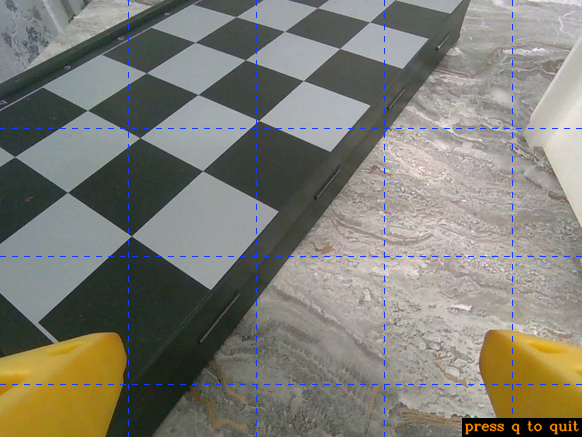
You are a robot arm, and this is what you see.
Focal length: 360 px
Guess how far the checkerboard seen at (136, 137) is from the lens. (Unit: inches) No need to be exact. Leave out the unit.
7
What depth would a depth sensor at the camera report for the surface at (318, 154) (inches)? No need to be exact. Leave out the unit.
6
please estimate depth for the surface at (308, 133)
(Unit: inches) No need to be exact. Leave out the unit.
7
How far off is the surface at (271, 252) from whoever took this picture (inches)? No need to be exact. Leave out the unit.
6
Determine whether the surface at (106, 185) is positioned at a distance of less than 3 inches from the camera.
No.
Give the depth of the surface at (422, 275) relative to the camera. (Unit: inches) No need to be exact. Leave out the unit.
7
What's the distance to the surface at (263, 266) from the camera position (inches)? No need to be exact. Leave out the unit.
6
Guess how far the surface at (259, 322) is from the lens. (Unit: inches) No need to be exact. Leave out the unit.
6
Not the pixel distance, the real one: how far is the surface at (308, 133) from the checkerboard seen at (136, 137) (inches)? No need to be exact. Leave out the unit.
3
